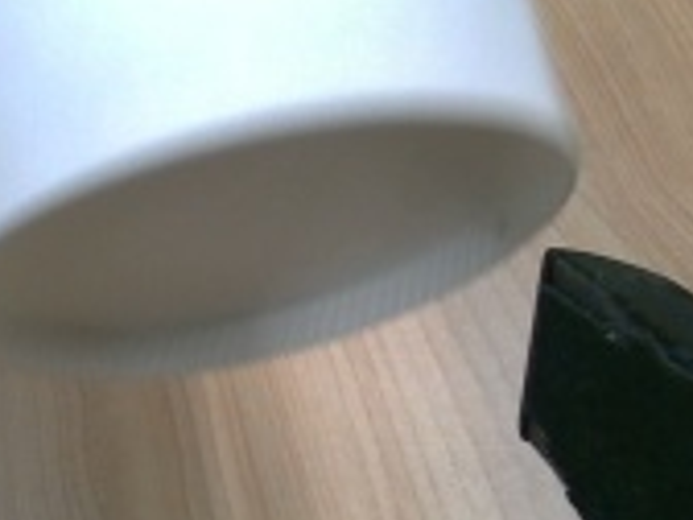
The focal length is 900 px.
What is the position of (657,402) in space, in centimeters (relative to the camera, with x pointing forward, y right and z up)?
(8.3, 2.5, -1.2)

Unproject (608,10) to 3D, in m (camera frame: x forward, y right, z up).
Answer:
(0.291, 0.076, 0.075)

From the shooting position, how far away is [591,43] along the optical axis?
11.18 inches

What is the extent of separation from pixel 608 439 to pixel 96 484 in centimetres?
14.4

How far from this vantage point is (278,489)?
0.203 meters

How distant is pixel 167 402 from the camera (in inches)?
8.50

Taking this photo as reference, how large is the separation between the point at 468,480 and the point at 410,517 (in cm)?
1.5

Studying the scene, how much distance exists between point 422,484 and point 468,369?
1.22 inches

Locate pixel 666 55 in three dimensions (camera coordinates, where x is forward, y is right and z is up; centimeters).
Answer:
(27.9, 8.8, 5.8)

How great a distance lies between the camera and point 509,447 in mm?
209

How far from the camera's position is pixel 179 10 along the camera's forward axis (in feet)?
0.214

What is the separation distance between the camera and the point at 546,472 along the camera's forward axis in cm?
20.6

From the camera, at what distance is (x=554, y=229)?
244 millimetres

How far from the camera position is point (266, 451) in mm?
208

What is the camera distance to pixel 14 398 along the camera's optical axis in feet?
0.710

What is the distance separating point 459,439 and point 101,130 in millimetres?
159
